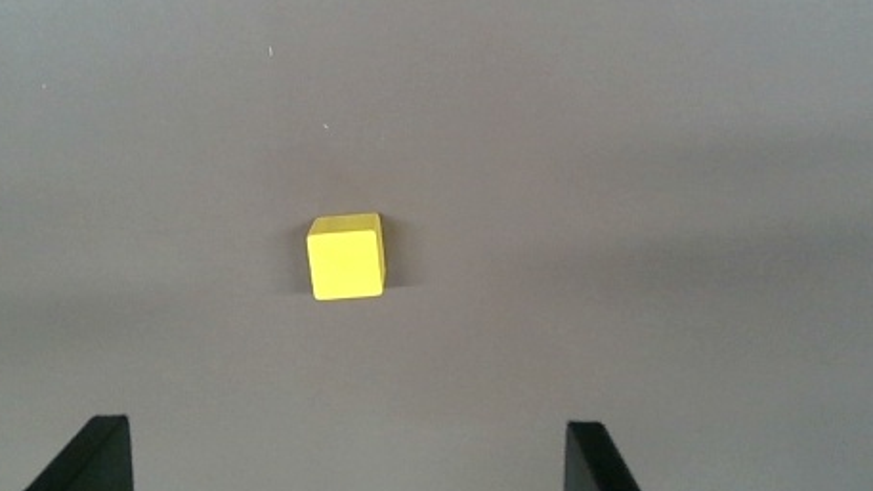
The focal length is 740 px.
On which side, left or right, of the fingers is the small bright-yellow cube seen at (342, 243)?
The lateral correction needed for the small bright-yellow cube seen at (342, 243) is to the left.
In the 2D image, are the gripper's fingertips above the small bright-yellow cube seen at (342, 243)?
No.
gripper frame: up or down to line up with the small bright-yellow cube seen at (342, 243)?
To aim directly at the small bright-yellow cube seen at (342, 243), the end effector must shift, in its own frame, down.
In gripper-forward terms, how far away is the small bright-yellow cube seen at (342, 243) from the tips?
The axial distance from the jaws to the small bright-yellow cube seen at (342, 243) is 34.9 cm.
